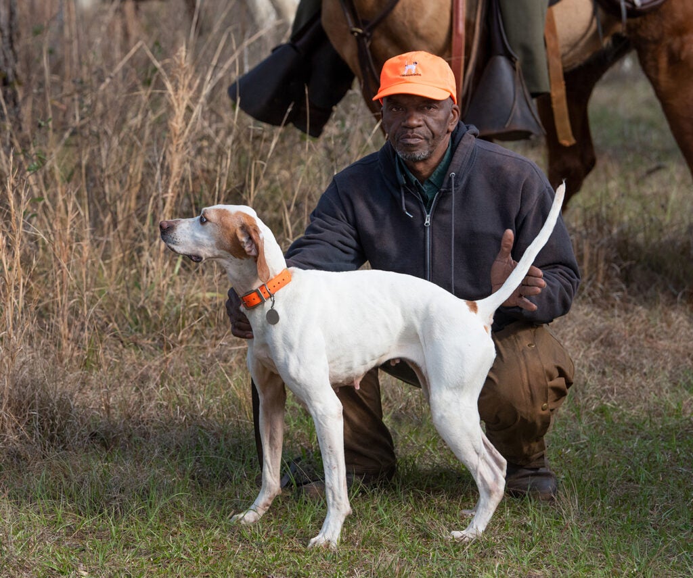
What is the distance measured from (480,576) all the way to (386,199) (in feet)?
5.54

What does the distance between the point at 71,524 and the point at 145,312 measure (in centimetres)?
300

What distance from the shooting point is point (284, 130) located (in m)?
11.9

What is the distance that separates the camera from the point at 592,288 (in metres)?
10.6

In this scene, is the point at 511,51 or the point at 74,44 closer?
the point at 511,51

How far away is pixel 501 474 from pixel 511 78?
3428 millimetres

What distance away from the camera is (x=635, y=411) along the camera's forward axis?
8.23 metres

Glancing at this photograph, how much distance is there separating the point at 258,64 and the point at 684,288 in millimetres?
2835

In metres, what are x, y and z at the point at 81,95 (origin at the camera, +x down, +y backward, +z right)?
(-1.14, -10.94, -1.56)

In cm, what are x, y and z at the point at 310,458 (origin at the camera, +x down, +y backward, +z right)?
(66, -729, -14)

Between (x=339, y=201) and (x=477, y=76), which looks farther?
(x=477, y=76)

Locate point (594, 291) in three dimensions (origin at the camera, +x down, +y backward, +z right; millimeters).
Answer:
(15, -10523, 1404)

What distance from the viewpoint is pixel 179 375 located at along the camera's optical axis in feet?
27.0

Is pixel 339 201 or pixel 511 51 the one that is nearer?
pixel 339 201

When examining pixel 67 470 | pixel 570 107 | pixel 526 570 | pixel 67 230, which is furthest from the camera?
pixel 570 107

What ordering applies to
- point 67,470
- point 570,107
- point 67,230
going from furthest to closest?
point 570,107 → point 67,230 → point 67,470

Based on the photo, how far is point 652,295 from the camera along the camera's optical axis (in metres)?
10.7

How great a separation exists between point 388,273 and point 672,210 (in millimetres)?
6830

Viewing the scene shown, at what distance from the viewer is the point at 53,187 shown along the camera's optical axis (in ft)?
31.5

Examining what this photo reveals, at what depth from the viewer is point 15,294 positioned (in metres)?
7.93

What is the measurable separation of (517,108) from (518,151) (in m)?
7.78

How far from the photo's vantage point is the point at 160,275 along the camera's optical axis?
29.6 ft

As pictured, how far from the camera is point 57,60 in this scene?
1348 centimetres
